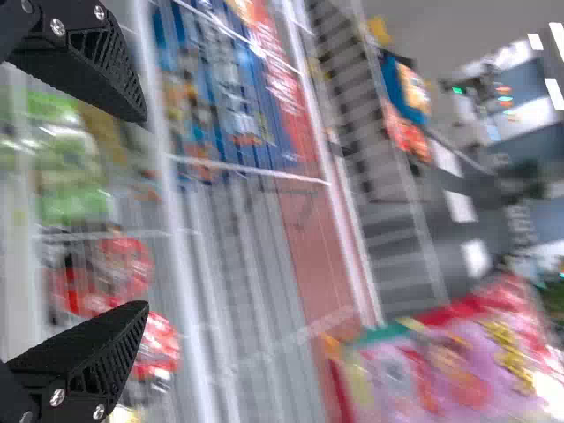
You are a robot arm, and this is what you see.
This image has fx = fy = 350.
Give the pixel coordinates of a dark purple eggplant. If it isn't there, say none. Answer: none
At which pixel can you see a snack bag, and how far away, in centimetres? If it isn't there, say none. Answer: [450, 366], 30 centimeters
